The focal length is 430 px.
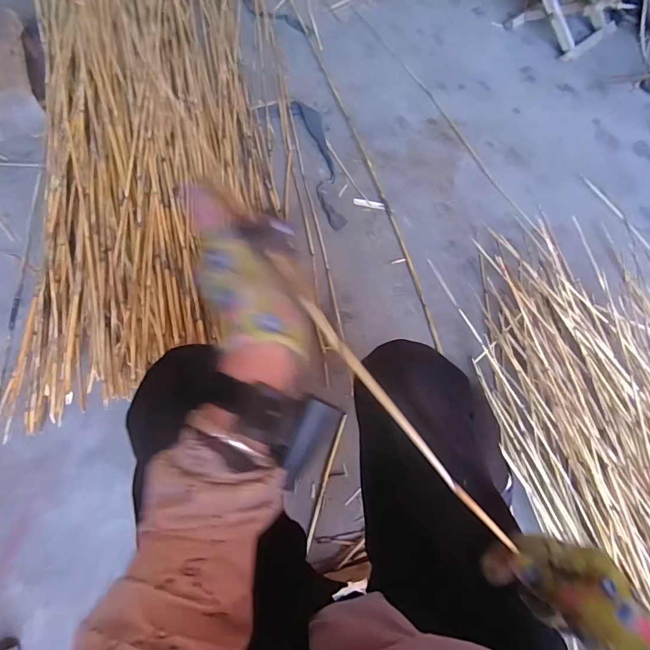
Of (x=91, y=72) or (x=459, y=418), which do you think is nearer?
(x=459, y=418)

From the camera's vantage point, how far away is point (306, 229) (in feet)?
3.20

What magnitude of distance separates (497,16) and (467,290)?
97.9 cm

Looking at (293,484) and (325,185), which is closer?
(293,484)

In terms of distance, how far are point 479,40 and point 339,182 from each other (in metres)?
0.70

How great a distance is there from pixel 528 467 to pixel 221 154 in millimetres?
915

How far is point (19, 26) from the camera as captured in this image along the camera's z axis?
1055 mm

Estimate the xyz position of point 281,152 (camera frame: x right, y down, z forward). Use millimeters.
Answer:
(-106, -426, 1053)

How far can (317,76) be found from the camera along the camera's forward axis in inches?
46.51

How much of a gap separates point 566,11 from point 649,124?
41.1 cm

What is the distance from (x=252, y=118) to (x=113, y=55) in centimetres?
37.5

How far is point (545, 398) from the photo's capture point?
2.441 ft

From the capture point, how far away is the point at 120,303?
0.79 metres

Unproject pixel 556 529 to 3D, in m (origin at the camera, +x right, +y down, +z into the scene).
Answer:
(0.377, 0.331, 0.688)

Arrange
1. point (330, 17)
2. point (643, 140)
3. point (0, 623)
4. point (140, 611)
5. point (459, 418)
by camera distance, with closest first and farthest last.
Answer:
point (140, 611)
point (459, 418)
point (0, 623)
point (643, 140)
point (330, 17)

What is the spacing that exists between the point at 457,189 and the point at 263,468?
95.9 centimetres

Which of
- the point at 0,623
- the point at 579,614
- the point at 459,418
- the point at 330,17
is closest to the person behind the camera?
the point at 579,614

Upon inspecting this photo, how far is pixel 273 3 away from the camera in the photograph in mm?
1266

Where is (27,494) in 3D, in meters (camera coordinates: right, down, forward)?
(-0.520, 0.296, 0.761)

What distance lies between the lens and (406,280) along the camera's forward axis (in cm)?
93.7

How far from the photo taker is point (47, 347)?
80.5 centimetres

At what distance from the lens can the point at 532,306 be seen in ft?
2.68

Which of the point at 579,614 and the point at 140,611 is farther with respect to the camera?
the point at 579,614
